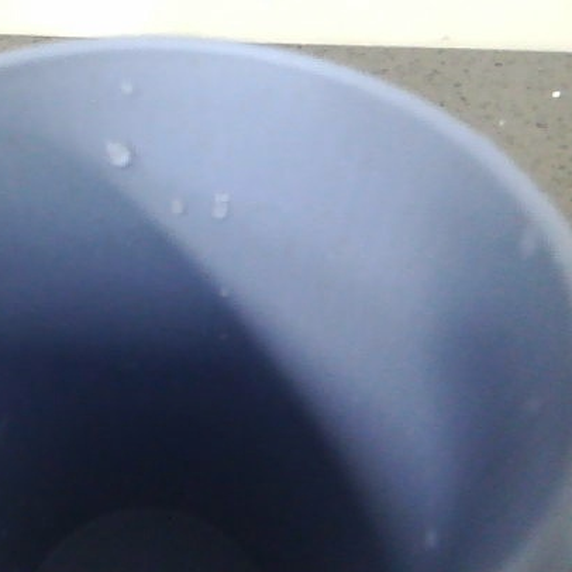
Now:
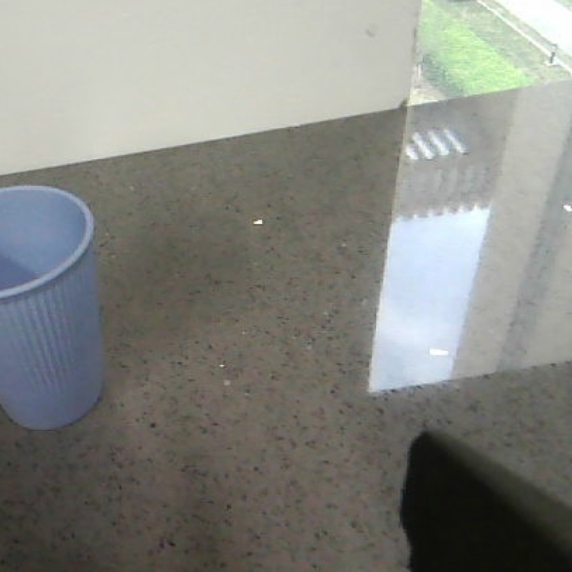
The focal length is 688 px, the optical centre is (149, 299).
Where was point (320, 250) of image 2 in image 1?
out of view
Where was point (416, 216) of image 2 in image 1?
out of view
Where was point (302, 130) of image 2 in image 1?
out of view
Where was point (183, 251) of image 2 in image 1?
out of view
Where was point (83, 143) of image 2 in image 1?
[443, 10]
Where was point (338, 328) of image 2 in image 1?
out of view
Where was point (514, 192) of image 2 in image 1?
out of view
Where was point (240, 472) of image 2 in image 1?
out of view
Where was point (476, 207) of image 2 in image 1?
out of view
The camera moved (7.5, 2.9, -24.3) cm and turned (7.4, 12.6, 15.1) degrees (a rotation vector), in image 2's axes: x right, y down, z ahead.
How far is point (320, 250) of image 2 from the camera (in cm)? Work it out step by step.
Match in image 1: out of view, so can't triangulate
Depth ≈ 44.0 cm
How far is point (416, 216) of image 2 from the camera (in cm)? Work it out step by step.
Match in image 1: out of view, so can't triangulate
Depth ≈ 45.4 cm
